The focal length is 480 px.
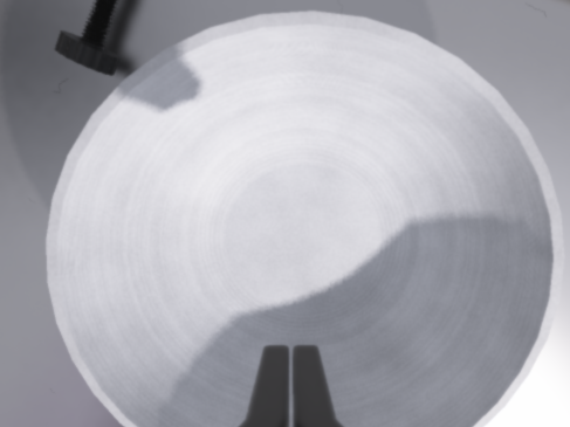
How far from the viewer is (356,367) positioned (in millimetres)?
183

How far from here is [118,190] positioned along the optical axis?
153mm

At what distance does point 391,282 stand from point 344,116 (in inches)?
2.64

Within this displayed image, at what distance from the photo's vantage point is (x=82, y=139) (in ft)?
0.42

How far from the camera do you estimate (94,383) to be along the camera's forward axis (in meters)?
0.15

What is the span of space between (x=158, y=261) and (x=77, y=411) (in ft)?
0.30

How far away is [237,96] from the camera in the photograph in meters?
0.15

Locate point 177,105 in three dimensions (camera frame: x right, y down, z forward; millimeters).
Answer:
(-32, -32, 146)

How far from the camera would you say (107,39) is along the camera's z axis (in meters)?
0.17

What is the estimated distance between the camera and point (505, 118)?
4.89 inches

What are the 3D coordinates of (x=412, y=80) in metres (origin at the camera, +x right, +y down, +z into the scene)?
(0.036, -0.038, 0.137)

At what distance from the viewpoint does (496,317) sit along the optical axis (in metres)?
0.15

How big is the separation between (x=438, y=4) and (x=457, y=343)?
0.12 metres

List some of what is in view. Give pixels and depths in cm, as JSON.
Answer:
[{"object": "bolt", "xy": [98, 25], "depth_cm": 15.9}, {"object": "bowl", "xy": [306, 239], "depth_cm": 18.3}]
